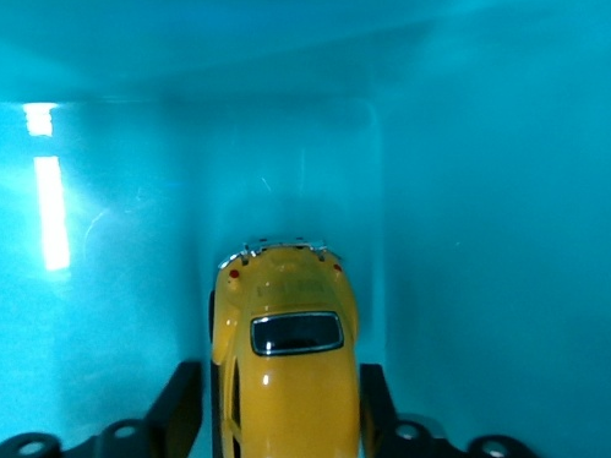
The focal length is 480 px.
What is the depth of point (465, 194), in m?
0.131
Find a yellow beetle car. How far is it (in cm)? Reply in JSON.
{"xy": [285, 369], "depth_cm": 12.4}
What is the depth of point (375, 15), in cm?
9.3
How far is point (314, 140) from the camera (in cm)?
15.8
